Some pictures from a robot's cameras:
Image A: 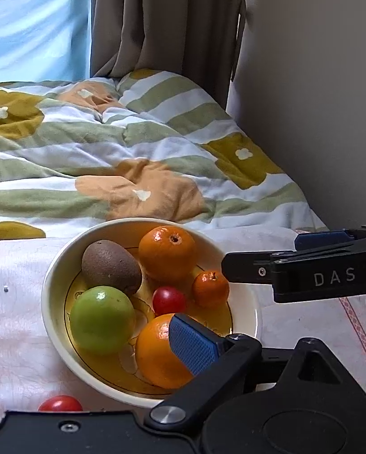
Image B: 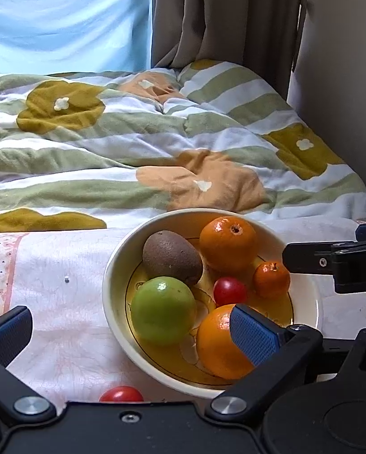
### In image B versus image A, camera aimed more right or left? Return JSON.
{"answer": "left"}

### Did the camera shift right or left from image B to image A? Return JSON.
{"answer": "right"}

